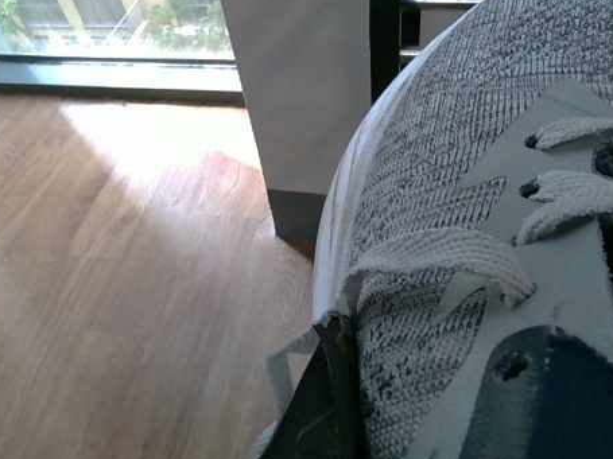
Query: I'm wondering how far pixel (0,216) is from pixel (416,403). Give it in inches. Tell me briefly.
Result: Looks like 42.6 inches.
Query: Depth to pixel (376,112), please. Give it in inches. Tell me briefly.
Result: Somewhere near 5.9 inches.
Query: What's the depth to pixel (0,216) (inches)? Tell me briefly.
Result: Estimated at 38.8 inches.
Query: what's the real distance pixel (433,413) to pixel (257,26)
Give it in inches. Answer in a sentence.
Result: That's roughly 20.9 inches.
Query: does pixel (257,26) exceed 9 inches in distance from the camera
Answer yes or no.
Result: Yes
